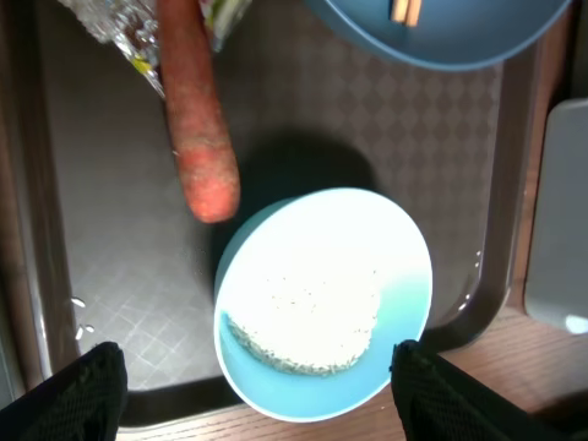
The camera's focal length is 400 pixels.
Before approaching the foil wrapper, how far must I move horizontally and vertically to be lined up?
0.058 m left, 0.075 m up
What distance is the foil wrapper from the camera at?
0.172 m
